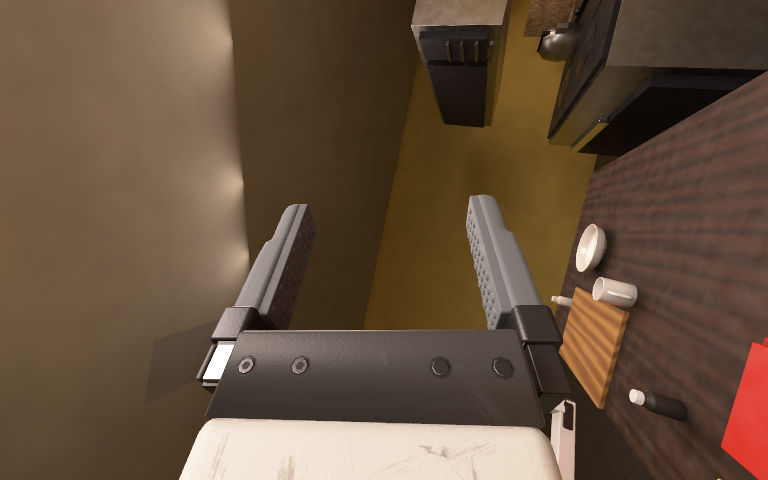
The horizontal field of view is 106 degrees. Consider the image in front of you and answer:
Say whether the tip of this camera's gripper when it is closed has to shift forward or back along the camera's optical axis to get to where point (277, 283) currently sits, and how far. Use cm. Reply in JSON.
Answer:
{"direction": "back", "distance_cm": 3.3}

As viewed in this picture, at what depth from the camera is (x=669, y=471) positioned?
2.118 feet

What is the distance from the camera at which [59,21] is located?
1158 mm

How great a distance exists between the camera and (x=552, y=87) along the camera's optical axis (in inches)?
182.58

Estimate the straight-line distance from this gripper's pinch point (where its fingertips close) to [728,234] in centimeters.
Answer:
90.7

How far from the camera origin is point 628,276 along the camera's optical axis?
1.00 metres

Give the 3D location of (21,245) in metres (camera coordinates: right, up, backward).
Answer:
(-1.494, -0.023, -1.193)

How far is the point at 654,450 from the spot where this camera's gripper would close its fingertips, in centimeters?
101.5

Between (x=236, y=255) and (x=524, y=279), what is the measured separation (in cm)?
250.0

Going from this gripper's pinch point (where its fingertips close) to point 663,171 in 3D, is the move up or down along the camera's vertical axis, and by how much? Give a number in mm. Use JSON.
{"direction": "up", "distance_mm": 210}

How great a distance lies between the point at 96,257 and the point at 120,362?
650 millimetres

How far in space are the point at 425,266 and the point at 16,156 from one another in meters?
4.77

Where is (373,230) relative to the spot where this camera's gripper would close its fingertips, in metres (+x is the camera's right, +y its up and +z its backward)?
(-0.185, 0.154, -4.913)

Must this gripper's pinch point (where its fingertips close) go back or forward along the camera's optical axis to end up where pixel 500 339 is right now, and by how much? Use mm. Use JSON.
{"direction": "back", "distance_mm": 64}

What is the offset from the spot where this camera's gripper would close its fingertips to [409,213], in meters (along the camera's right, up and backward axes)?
(0.472, 0.481, -5.249)

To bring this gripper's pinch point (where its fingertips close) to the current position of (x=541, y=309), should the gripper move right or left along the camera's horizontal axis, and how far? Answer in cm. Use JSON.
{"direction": "right", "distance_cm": 4.1}

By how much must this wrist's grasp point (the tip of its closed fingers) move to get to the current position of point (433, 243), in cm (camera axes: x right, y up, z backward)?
(89.5, -7.5, -511.2)

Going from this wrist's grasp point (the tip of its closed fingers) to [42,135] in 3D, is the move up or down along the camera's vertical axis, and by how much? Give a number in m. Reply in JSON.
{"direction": "up", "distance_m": 0.415}

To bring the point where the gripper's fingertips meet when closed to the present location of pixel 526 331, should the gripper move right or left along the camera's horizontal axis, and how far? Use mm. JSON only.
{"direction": "right", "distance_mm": 35}

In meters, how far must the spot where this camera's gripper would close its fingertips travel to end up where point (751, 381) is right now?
0.60
